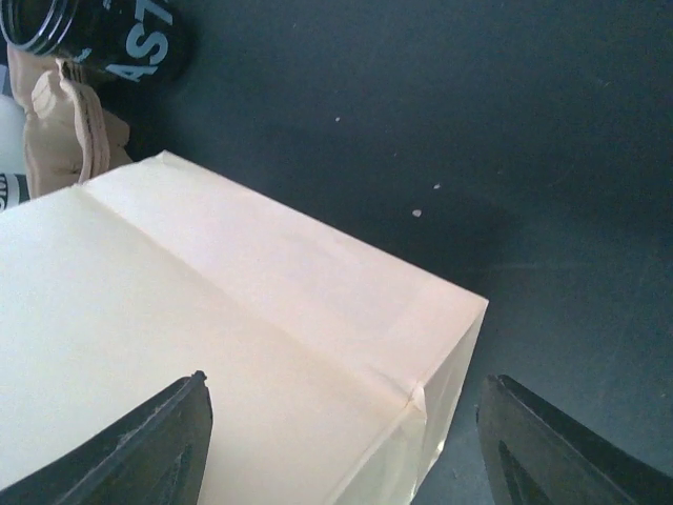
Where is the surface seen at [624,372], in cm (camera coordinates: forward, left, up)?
(17.3, -12.4, -5.1)

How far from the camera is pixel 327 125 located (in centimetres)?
25.8

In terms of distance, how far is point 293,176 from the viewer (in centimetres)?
27.1

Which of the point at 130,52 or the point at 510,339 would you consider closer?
the point at 510,339

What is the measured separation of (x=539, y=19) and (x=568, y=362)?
0.16 m

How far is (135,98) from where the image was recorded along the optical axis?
1.214 feet

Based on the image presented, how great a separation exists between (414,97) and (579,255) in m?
0.12

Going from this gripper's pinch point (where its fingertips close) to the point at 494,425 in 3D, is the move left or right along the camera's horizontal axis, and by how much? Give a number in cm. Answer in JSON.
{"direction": "right", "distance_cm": 3.1}

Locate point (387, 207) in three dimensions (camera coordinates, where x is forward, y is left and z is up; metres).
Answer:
(0.234, -0.031, 0.026)

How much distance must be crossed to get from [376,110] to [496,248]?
105mm

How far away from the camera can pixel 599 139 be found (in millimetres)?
180

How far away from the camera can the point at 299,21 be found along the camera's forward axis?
0.27 meters

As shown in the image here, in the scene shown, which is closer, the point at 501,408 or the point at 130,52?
the point at 501,408

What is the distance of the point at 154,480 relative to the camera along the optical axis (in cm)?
7.0

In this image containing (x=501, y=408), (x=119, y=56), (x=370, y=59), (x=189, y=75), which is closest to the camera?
(x=501, y=408)

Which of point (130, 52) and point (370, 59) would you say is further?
point (130, 52)

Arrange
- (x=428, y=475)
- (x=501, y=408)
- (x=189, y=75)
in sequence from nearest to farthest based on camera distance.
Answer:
1. (x=501, y=408)
2. (x=428, y=475)
3. (x=189, y=75)

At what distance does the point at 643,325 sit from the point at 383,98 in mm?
170

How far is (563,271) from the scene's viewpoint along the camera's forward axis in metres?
0.19

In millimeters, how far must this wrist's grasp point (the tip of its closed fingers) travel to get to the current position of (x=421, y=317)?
71

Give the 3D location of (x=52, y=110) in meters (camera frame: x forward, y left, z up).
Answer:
(0.342, 0.235, 0.120)

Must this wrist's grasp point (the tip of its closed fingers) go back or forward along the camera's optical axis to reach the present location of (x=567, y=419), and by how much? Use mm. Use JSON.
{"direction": "back", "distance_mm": 26}

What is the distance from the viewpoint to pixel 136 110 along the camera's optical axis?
369 millimetres

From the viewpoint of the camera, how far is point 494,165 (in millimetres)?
203

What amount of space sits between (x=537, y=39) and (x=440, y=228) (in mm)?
101

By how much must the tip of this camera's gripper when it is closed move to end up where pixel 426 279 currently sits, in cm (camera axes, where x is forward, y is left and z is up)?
(7.2, -3.6, 2.3)

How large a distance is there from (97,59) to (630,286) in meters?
0.34
